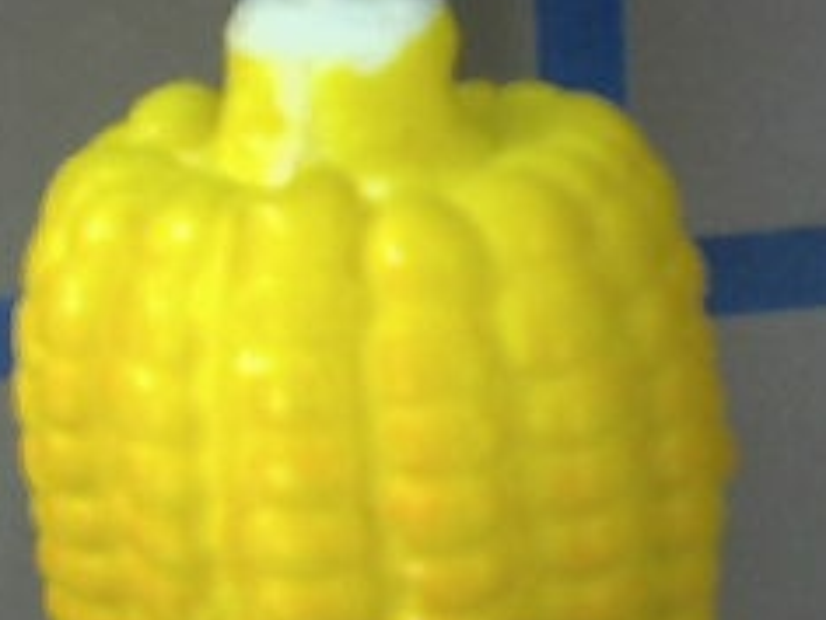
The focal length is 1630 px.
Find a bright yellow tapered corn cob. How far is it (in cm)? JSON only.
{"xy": [369, 394], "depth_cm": 10.5}
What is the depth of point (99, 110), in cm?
18.3
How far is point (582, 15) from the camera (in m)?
0.182
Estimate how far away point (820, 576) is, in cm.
20.2
